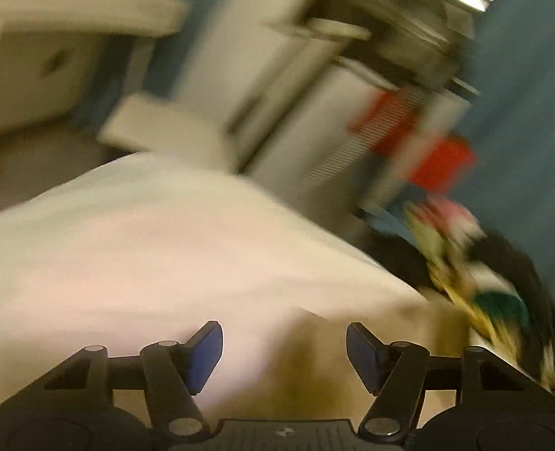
Which one's further back, the surface at <440, 150> or the surface at <119, 278>?
the surface at <440, 150>
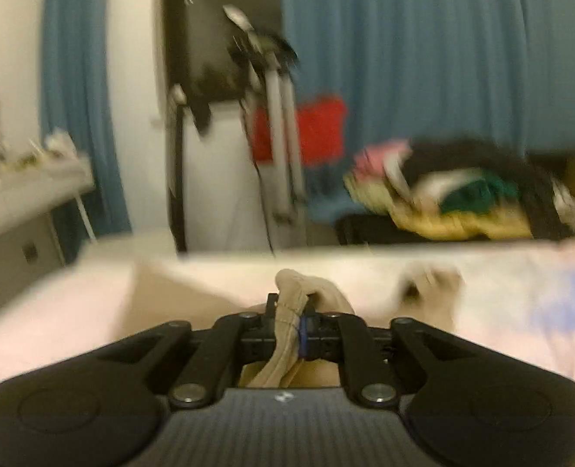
Which one's further back, the surface at <401, 162> or the surface at <226, 47>?
the surface at <226, 47>
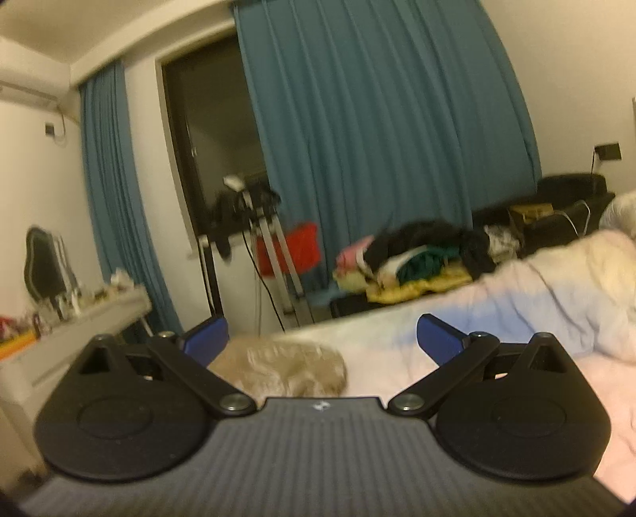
Which one's further back, the surface at <146, 118> or the surface at <562, 179>?
the surface at <146, 118>
